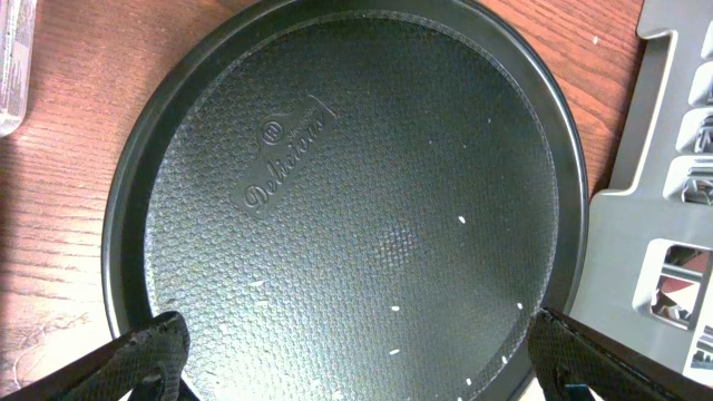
Determine the left-right offset of the round black tray at column 333, row 223 from the fingertips. Reply in plain English.
The horizontal offset in the image from the tool tip to the round black tray at column 333, row 223 is 0.017m to the left.
How far ahead along the tool axis is the round black tray at column 333, row 223 from the TCP? Reply in plain English.
The forward offset of the round black tray at column 333, row 223 from the gripper's fingertips along the approach axis is 0.145m.
